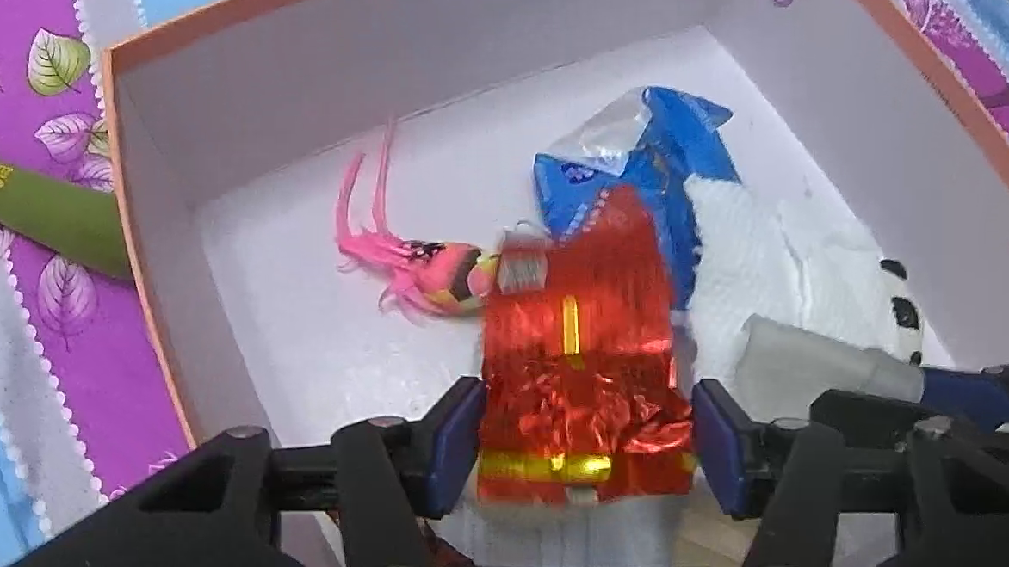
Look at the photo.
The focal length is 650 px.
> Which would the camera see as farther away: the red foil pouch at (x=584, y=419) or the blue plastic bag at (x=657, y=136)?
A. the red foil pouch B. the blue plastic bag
B
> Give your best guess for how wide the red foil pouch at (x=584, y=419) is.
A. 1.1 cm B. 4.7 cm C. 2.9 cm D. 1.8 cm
B
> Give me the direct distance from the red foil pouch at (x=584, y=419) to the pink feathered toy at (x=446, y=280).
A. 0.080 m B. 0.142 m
B
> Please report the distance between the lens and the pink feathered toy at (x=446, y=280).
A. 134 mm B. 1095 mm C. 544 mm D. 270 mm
D
